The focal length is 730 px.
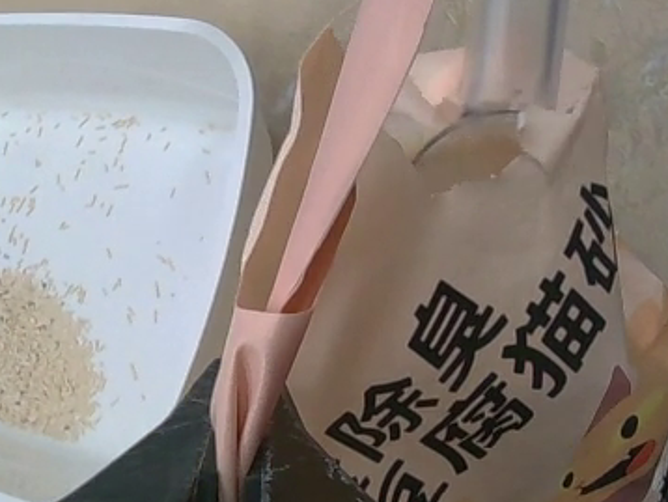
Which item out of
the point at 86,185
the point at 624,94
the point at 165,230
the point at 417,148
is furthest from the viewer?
the point at 86,185

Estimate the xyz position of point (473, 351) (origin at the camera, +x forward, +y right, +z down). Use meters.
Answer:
(0.173, 0.032, 0.024)

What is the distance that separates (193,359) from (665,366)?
0.646 ft

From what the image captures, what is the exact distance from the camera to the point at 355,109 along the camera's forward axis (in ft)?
0.313

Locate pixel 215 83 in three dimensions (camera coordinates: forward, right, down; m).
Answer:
(0.429, -0.071, -0.100)

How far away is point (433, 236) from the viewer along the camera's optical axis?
0.162 metres

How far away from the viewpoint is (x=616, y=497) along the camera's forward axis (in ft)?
0.820

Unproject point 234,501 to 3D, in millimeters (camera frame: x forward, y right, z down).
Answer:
(84, -12, 29)

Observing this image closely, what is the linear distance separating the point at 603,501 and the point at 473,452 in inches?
3.42

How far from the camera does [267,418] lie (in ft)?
0.335

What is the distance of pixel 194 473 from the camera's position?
88 mm

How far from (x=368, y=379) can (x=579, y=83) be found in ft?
0.326

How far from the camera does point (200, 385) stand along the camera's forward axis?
127 mm

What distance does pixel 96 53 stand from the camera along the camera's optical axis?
1.478 ft

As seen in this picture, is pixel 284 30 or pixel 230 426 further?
pixel 284 30

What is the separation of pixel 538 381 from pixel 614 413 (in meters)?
0.044

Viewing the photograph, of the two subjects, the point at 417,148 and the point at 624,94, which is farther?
the point at 624,94

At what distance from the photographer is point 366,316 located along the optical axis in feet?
0.505

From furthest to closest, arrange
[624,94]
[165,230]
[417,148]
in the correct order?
[165,230], [624,94], [417,148]

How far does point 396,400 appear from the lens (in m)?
0.165

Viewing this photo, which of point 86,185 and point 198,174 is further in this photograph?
point 86,185

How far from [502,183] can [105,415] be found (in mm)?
336

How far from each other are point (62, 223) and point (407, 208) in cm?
38.9
